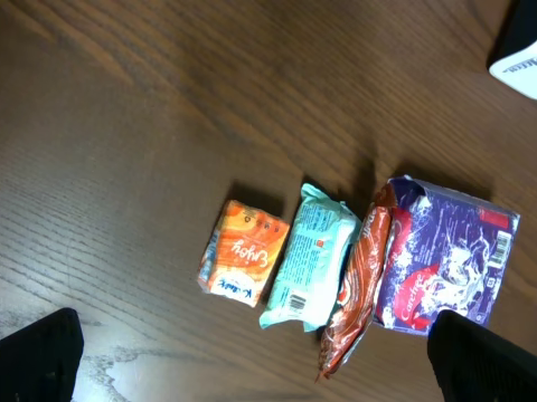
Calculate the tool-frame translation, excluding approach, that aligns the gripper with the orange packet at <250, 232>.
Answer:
0.1 inches to the left, then 2.9 inches down.
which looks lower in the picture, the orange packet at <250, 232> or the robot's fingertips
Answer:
The robot's fingertips.
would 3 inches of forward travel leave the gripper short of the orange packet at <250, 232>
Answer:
Yes.
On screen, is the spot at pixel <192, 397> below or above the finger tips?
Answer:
Below.
